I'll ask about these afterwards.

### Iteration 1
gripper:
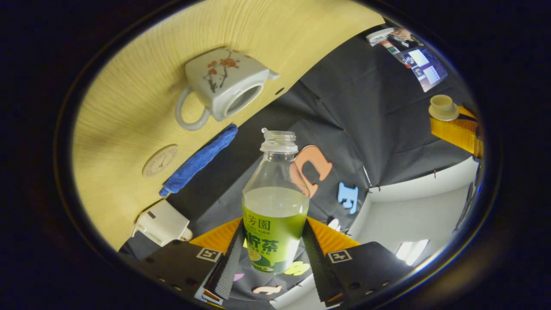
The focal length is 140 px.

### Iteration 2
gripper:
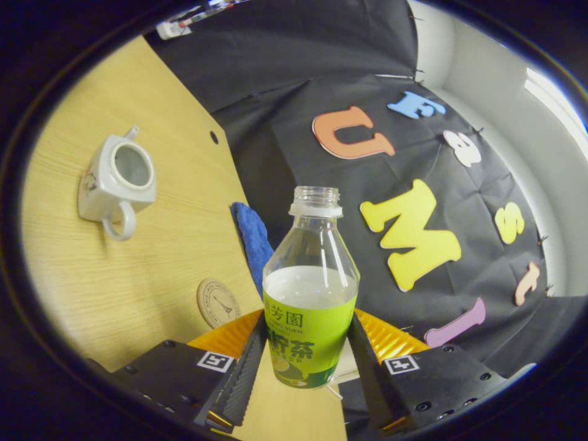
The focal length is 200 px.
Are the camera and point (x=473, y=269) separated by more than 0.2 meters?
Yes
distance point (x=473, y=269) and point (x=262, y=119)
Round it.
1.15 meters
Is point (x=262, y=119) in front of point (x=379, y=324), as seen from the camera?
No
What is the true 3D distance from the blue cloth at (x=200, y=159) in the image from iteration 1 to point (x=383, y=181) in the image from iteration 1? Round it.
1.69 meters
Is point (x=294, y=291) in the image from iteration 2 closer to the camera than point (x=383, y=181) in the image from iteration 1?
Yes
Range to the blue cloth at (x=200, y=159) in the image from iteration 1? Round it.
0.36 meters
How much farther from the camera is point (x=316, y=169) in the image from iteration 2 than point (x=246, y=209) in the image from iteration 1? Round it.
0.57 meters
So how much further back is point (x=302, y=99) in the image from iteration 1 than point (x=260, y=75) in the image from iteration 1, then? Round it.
0.79 meters
